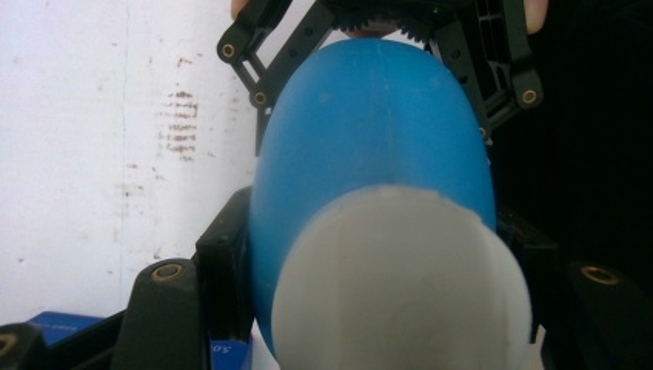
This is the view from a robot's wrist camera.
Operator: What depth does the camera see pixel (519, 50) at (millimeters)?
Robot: That's 123 mm.
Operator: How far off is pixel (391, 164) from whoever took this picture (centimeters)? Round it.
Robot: About 7 cm from the camera.
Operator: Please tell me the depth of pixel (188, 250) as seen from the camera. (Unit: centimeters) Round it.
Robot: It's roughly 37 cm from the lens.
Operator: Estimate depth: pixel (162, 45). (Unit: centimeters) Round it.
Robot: Pixel (162, 45) sits about 34 cm away.
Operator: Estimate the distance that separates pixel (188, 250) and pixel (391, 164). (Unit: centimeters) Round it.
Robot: Roughly 36 cm in a straight line.
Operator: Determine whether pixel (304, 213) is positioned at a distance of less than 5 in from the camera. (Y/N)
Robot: Y
